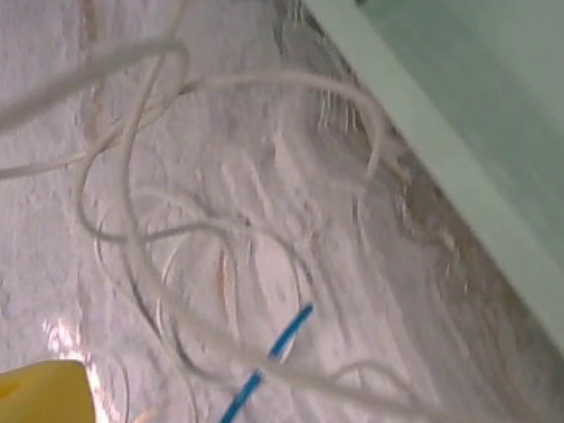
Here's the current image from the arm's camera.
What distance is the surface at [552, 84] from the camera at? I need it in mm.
224 mm
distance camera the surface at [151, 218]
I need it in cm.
25.1 cm
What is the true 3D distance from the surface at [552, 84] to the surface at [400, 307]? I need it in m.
0.104 m
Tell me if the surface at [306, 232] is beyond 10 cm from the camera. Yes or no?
yes
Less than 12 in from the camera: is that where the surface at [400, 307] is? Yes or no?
yes
